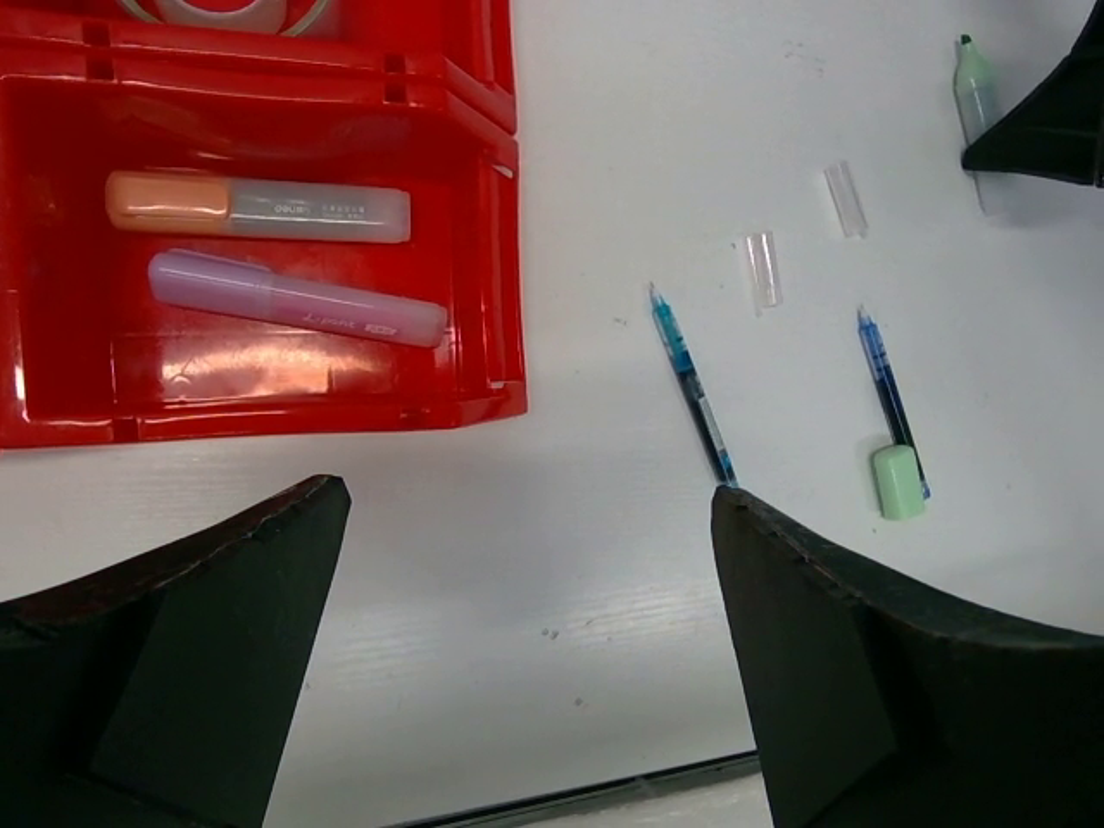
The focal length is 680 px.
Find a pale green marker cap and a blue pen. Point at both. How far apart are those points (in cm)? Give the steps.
Pale green marker cap: at (894, 464), depth ≈ 38.1 cm
Blue pen: at (661, 311), depth ≈ 34.6 cm
Gap across the image ≈ 16.0 cm
Depth gap = 38.1 - 34.6 = 3.5 cm
Straight-line distance = sqrt(gap across the image^2 + depth gap^2) = sqrt(16.0^2 + 3.5^2) = 16.4 cm
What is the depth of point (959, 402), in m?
0.41
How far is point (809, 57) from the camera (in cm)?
36.8
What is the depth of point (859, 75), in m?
0.38
